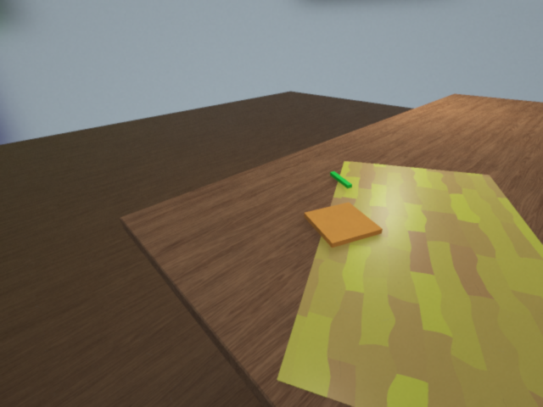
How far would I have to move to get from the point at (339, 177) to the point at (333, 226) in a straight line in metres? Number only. 0.202
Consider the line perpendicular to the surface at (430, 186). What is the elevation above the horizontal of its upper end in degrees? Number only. 90
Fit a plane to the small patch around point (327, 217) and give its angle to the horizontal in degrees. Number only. 0
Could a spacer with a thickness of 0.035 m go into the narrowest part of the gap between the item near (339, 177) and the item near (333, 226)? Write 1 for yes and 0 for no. 1
